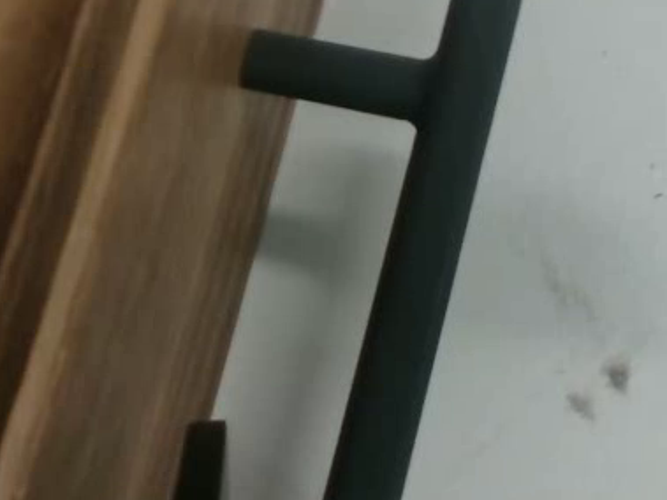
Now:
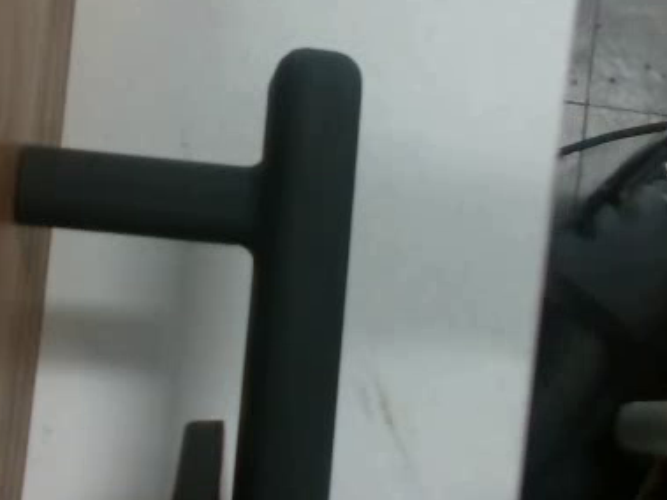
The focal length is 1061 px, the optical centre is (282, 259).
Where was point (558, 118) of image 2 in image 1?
out of view
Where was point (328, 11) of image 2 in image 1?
out of view
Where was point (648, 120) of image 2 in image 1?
out of view
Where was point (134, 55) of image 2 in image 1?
out of view
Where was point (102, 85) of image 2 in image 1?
out of view
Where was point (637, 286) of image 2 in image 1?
out of view
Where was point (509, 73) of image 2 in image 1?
out of view
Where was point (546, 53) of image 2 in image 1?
out of view
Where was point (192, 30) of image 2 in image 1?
out of view
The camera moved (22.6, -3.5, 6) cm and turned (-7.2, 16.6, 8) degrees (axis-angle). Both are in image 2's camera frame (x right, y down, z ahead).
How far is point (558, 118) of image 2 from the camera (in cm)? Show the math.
Same point in image 1: out of view, so can't triangulate
Depth: about 26.3 cm
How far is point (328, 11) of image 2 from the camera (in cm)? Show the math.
Same point in image 1: out of view, so can't triangulate
Depth: about 26.0 cm
